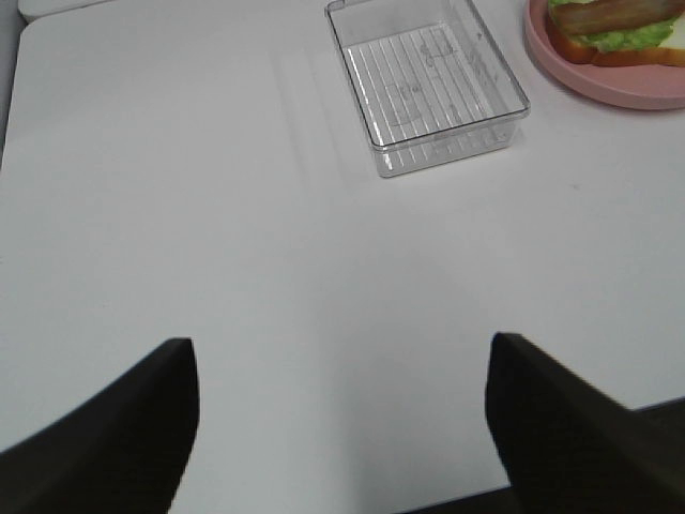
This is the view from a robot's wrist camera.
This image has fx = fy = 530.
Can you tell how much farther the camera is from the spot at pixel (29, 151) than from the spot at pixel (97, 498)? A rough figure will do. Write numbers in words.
four hundred fifty millimetres
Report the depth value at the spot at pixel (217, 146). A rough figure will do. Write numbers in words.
five hundred three millimetres
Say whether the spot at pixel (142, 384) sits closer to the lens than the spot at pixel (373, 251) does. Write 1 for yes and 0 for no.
1
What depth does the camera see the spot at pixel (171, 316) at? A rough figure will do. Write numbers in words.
four hundred eighteen millimetres
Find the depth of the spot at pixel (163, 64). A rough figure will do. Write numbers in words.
five hundred sixty-eight millimetres
